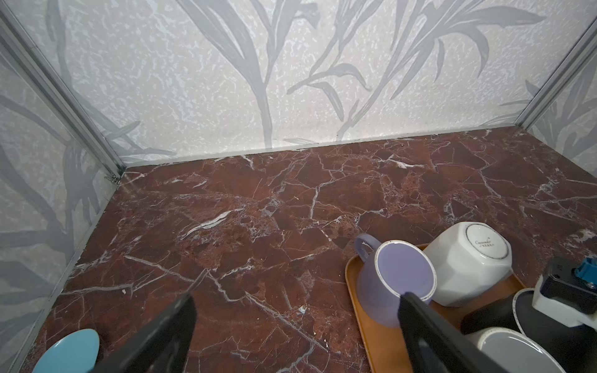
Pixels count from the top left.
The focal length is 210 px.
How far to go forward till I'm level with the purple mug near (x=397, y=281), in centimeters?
Approximately 11.5 cm.
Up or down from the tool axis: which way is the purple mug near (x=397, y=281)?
Down.
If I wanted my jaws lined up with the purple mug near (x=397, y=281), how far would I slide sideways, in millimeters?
124 mm to the right.
